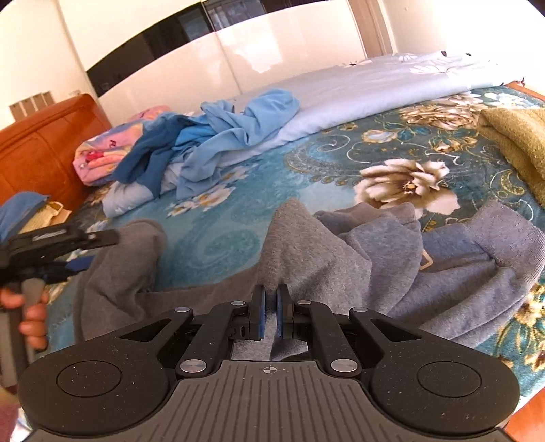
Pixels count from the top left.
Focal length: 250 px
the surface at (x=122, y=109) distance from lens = 1.59 meters
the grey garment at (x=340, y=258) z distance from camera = 0.15 meters
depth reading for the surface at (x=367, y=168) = 0.37 meters
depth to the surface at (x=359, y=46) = 1.49 meters
